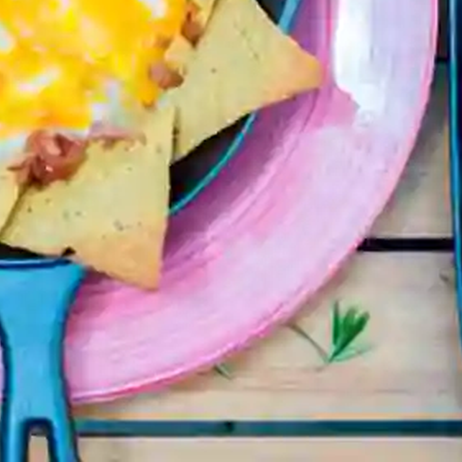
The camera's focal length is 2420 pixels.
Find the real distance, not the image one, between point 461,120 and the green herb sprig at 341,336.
I get 8.8 cm.
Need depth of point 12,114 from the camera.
That's 79.3 cm.
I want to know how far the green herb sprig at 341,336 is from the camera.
The camera is 86.1 cm from the green herb sprig at 341,336.
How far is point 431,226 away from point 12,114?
Close to 17.0 cm.
